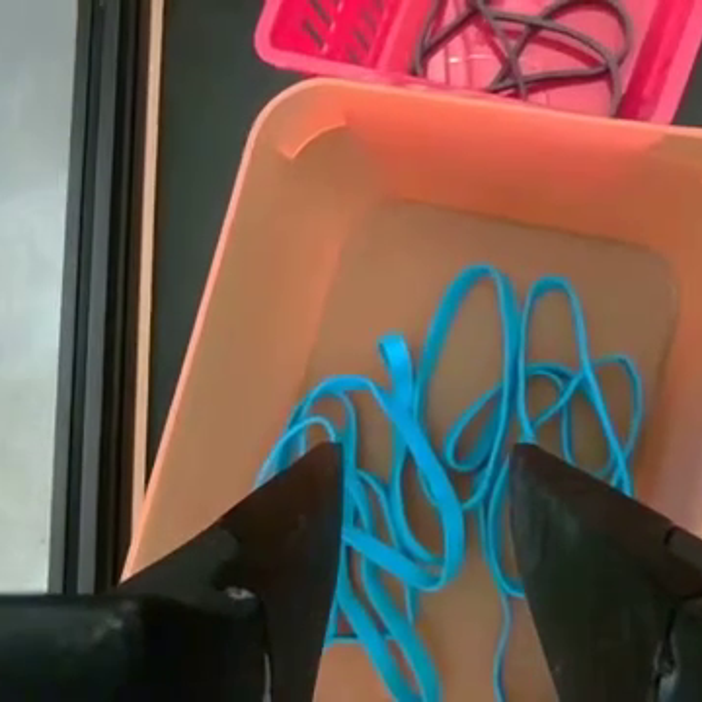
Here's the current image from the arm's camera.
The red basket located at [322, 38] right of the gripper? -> No
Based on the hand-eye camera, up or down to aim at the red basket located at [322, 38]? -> up
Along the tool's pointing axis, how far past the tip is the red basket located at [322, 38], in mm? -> 122
